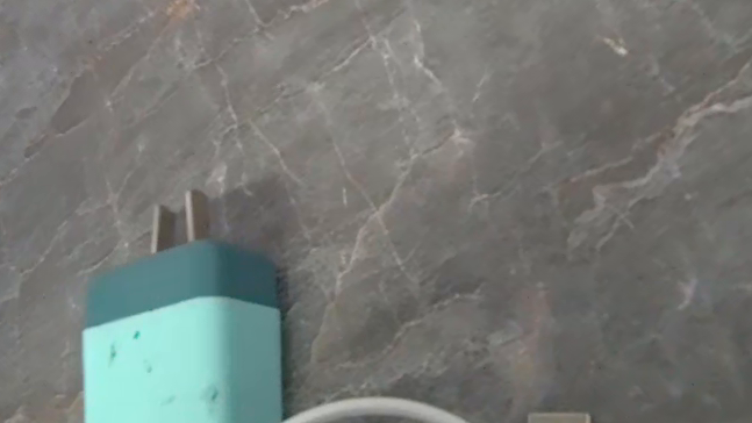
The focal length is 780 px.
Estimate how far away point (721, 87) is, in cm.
15.1
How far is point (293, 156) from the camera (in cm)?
19.9
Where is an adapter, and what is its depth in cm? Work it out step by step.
Pixel: (183, 385)
Edges: (82, 339), (284, 334)
Span in the image = sqrt((284 - 82)^2 + (339 - 334)^2) = 202 px
Actual span: about 4.6 cm
Depth = focal length * actual span / span in the image = 780 * 4.6 / 202 = 17.8 cm
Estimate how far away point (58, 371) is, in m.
0.223
